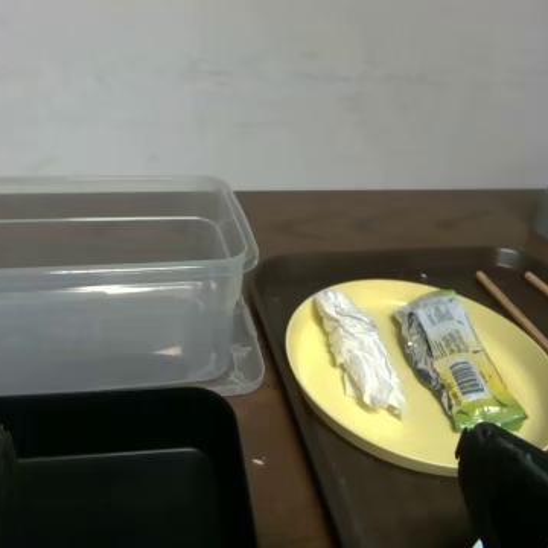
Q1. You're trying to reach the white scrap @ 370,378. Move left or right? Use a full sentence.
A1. Aligning the TCP with the white scrap @ 370,378 requires a shift to the right.

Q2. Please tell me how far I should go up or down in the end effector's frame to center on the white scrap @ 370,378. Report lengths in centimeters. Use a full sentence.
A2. In the end effector's frame, the vertical correction needed to align with the white scrap @ 370,378 is 12.8 centimeters down.

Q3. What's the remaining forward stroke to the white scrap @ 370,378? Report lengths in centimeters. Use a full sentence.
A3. Ignoring sideways offset, the white scrap @ 370,378 is ahead of the fingertips along the tool axis by 18.7 centimeters.

